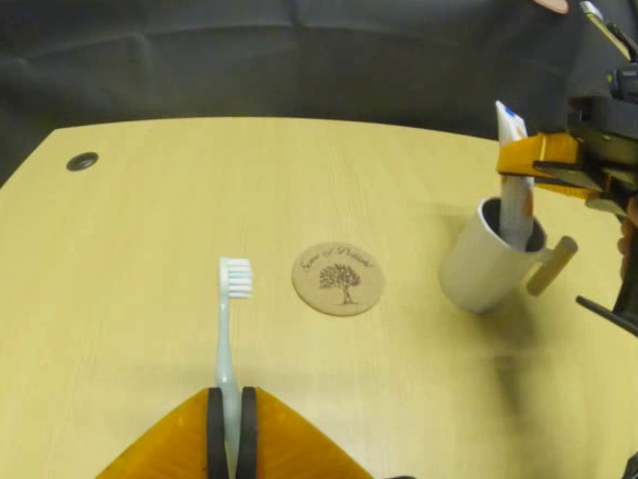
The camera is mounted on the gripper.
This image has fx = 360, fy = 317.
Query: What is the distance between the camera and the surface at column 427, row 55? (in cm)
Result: It's about 65.9 cm away.
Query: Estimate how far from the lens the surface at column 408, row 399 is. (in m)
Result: The depth is 0.313 m.
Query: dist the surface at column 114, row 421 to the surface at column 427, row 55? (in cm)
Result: Approximately 89.8 cm.
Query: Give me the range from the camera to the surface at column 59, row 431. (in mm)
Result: Estimated at 223 mm.
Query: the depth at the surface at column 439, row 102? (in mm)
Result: About 743 mm from the camera.
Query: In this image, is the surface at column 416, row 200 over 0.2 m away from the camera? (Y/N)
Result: Y
